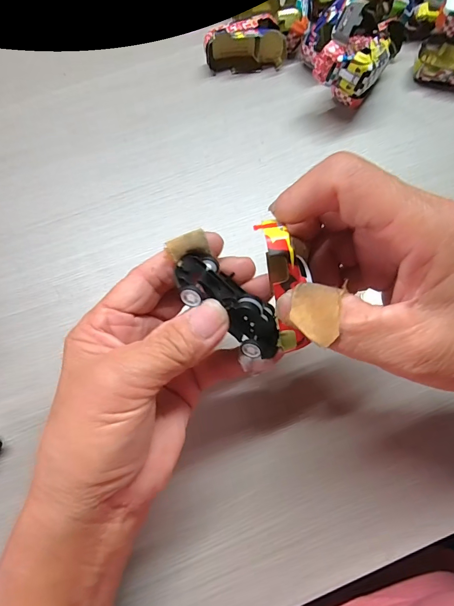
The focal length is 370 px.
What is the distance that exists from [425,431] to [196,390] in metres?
0.149

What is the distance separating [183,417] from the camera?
18.3 centimetres

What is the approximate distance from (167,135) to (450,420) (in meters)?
0.285

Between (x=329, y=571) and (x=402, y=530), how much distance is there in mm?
50

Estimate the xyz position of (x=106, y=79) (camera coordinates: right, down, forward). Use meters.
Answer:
(-0.102, -0.189, 0.311)

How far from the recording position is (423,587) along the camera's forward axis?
23.1 cm

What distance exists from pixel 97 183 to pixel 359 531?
297 millimetres

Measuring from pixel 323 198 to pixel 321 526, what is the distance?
190 mm

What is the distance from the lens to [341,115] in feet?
1.006

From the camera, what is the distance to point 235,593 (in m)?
0.205

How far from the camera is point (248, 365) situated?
187mm

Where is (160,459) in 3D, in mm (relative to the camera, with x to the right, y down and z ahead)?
(-30, 71, 166)

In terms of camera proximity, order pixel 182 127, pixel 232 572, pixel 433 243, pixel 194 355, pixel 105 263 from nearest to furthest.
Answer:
pixel 433 243, pixel 194 355, pixel 232 572, pixel 105 263, pixel 182 127

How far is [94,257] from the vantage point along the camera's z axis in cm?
26.8

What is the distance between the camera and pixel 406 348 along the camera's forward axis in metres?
0.131

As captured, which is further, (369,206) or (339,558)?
(339,558)

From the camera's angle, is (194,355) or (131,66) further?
(131,66)

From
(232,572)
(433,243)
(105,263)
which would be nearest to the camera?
(433,243)

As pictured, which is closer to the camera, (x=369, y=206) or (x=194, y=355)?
(x=369, y=206)

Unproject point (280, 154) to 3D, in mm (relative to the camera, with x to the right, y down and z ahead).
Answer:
(43, -119, 295)

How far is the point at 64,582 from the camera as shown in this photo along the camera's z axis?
0.490 ft

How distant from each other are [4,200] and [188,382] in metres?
0.211

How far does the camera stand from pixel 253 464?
8.91 inches
